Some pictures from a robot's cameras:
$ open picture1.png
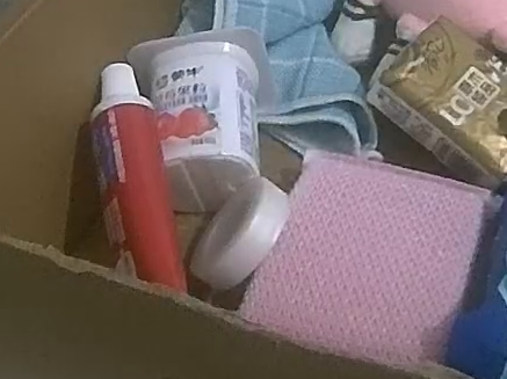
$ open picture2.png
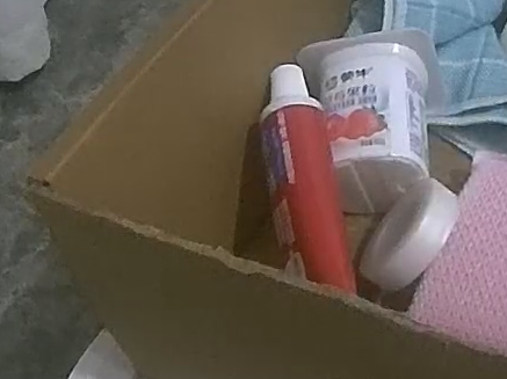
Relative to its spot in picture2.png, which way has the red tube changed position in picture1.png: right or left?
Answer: left
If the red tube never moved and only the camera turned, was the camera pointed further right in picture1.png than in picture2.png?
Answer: yes
